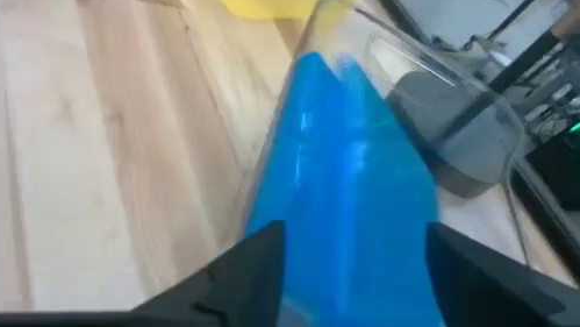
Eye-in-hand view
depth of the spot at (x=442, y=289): 9.0 centimeters
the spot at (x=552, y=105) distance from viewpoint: 273.9 centimeters
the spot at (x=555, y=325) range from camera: 5.2 centimeters
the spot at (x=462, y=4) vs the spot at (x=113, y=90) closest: the spot at (x=113, y=90)
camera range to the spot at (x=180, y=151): 24.9 centimeters
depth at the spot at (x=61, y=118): 22.7 centimeters
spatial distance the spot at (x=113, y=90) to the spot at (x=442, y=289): 23.6 centimeters
